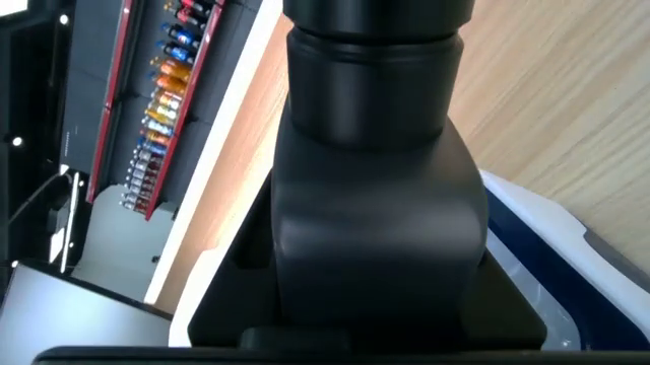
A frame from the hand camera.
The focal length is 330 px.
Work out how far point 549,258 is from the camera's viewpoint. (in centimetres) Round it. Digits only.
12

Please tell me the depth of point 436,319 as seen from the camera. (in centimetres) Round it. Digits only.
7

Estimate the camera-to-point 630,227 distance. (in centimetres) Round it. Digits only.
16

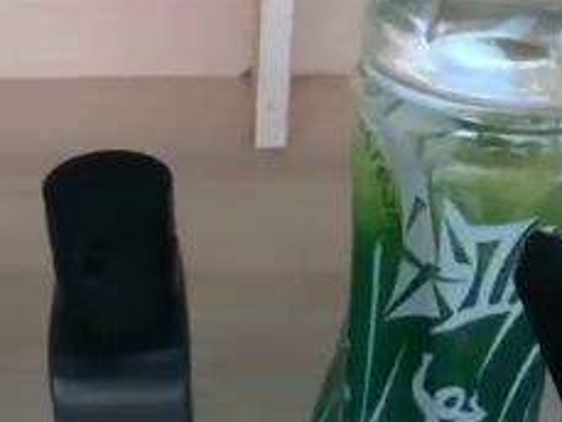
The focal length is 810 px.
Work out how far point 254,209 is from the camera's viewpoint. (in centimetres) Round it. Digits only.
44

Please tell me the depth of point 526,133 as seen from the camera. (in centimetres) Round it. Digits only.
18

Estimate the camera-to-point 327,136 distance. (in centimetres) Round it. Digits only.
51

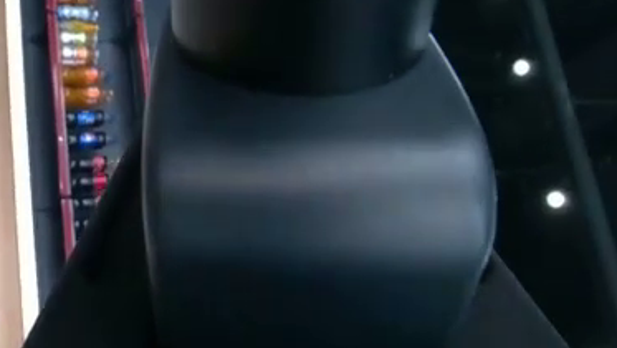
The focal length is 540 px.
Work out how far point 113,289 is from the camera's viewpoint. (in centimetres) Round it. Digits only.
8

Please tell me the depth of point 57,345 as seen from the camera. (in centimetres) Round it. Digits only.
7

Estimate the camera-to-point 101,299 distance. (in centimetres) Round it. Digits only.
7

